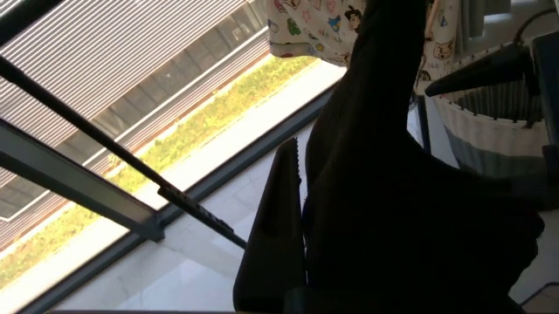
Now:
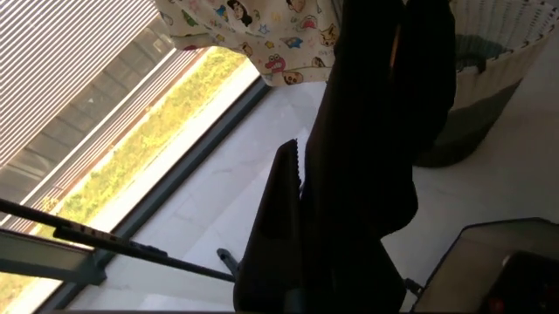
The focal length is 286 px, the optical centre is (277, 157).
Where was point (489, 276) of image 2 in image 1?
out of view
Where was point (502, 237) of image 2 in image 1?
out of view
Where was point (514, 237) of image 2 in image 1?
out of view
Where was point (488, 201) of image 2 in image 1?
out of view
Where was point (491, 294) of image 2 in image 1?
out of view
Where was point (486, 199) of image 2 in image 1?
out of view
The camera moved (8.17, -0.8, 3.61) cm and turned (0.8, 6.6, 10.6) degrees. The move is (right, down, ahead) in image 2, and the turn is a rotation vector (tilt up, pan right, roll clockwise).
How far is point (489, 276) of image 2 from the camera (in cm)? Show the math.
In image 1: out of view, so can't triangulate
Depth by eye: about 59.6 cm
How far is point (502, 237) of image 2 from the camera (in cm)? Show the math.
In image 1: out of view, so can't triangulate
Depth by eye: about 61.9 cm
